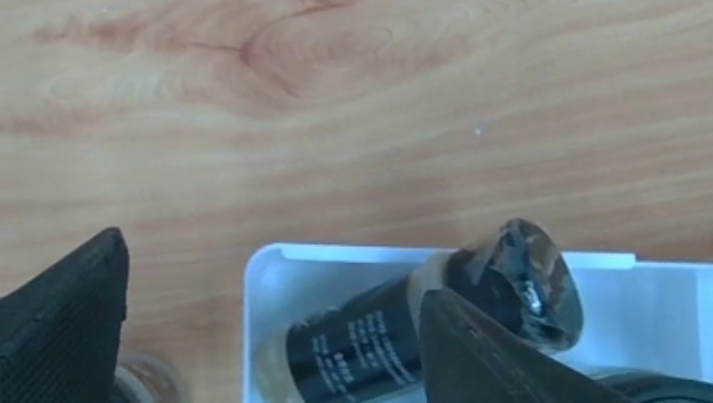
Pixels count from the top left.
In the real scene, the spot at pixel (623, 81) and the spot at pixel (35, 188) are separated by 9.7 inches, point to point.
The 3D distance between the spot at pixel (206, 162) and the spot at pixel (348, 268) comes to 2.9 inches.
The vector from the spot at pixel (427, 375) to the spot at pixel (566, 26) has a length of 9.3 inches.
The spot at pixel (206, 162) appears at a camera distance of 12.4 inches.
